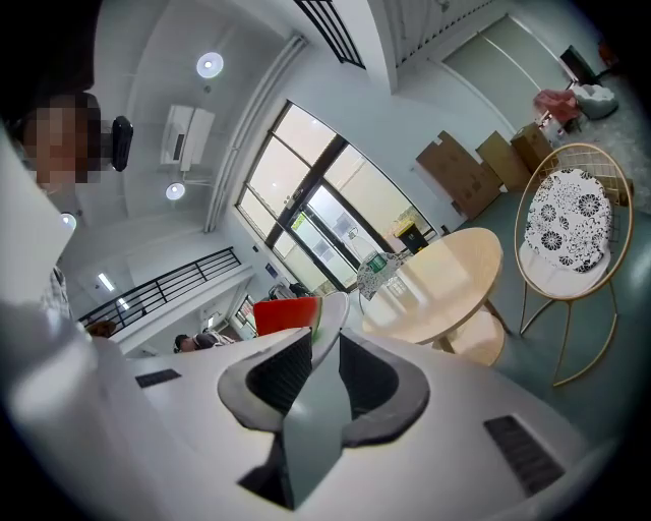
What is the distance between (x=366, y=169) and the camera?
266.1 cm

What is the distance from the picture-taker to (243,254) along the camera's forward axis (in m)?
4.688

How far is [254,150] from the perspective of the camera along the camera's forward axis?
329.2 cm

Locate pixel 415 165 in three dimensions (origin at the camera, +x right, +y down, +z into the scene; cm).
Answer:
(141.3, -140.9, 201.2)

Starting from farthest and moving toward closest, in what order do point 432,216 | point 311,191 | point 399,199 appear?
point 311,191 → point 399,199 → point 432,216

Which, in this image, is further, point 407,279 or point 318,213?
point 318,213

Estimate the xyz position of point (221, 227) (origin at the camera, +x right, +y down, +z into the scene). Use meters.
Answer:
(-3.664, -0.979, 4.787)

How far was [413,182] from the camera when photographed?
214.5 centimetres

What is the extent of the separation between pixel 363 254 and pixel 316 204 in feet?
9.575

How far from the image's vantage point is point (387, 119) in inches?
74.71

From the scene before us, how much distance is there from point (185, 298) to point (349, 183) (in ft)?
14.809

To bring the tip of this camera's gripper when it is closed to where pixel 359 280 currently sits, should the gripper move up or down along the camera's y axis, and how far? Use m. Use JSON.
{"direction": "down", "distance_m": 0.136}

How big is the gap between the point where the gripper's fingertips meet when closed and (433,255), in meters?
0.649

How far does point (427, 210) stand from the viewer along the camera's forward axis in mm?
2196

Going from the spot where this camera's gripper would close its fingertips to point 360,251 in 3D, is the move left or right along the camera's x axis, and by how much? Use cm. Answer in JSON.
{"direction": "right", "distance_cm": 17.4}

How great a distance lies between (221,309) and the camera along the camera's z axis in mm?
5541

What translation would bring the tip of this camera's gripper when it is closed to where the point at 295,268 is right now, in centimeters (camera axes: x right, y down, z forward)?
(-84.0, 31.3, 420.9)

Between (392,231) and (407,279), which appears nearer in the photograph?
(407,279)

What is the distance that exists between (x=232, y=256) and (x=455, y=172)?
19.696ft

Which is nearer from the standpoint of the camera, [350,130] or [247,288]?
[350,130]

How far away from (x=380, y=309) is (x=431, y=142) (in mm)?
2446

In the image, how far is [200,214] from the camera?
447.4 cm

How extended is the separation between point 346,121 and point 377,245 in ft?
8.021

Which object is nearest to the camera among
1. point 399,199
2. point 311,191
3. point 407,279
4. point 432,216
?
point 407,279

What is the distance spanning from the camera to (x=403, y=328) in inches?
14.53

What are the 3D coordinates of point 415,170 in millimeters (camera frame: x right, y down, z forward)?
(1418, -1334, 2043)

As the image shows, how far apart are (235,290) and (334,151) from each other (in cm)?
555.9
